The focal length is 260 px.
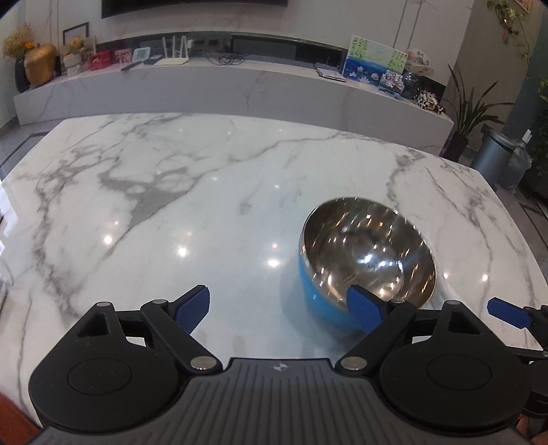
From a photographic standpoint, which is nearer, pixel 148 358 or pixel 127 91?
pixel 148 358

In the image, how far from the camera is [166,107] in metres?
1.289

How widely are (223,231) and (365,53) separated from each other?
1.555 m

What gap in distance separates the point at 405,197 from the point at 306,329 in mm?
290

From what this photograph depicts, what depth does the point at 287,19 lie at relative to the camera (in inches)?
44.37

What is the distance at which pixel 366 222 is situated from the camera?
24.2cm

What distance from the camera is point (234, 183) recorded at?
342 mm

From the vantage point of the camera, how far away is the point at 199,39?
1205mm

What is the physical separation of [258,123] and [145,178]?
257 millimetres

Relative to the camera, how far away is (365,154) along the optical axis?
1.514 ft

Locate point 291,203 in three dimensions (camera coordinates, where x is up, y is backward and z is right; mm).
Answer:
(32, -331, 17)

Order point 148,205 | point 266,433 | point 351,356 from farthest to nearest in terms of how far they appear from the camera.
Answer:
point 148,205
point 351,356
point 266,433

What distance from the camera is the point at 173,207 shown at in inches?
11.68

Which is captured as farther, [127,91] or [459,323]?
[127,91]

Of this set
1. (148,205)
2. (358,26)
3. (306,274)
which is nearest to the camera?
(306,274)

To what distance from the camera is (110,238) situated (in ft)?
0.821

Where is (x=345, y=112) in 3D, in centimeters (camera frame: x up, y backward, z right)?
(67.0, -133.5, 38.3)

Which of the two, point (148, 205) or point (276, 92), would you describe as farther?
point (276, 92)

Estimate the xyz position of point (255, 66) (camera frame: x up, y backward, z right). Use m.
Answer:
(0.896, -1.210, -0.130)

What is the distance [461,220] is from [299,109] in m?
1.184

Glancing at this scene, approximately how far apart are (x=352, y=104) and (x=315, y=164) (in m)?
1.135

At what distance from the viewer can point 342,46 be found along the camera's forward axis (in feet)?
4.076

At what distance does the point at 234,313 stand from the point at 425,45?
1.856 meters
